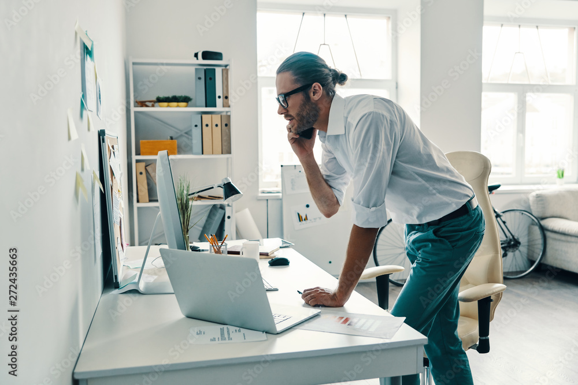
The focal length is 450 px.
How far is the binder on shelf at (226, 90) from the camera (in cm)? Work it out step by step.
Edge pixels: (225, 68), (226, 107)
Real size ≈ 30.0 cm
Size in the image = √((226 - 225)² + (107 - 68)²) = 39 px
Distance = focal length · real size / size in the image = 450 · 30.0 / 39 = 346.2 cm
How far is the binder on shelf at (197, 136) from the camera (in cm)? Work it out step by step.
Edge pixels: (196, 113), (197, 154)
Real size ≈ 31.0 cm
Size in the image = √((197 - 196)² + (154 - 113)²) = 41 px
Distance = focal length · real size / size in the image = 450 · 31.0 / 41 = 340.2 cm
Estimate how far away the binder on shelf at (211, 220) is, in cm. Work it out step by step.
Edge pixels: (218, 204), (218, 240)
Real size ≈ 28.1 cm
Size in the image = 240 - 204 = 36 px
Distance = focal length · real size / size in the image = 450 · 28.1 / 36 = 351.2 cm
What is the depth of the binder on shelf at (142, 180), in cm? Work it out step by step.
Edge pixels: (140, 162), (143, 202)
Real size ≈ 30.7 cm
Size in the image = √((143 - 140)² + (202 - 162)²) = 40 px
Distance = focal length · real size / size in the image = 450 · 30.7 / 40 = 345.4 cm
